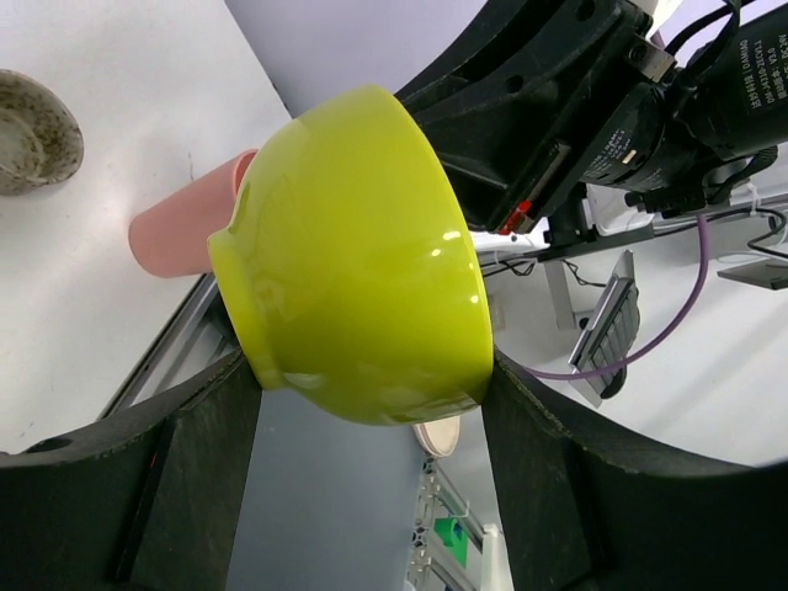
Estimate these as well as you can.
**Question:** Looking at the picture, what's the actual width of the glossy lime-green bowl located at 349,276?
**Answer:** roughly 6.4 cm

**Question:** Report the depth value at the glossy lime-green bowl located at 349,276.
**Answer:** roughly 11.3 cm

